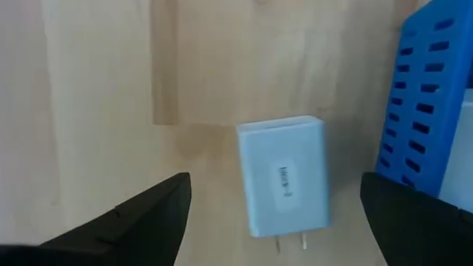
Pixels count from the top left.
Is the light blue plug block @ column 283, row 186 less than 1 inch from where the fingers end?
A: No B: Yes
B
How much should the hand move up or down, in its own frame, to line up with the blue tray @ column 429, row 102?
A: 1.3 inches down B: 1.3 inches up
B
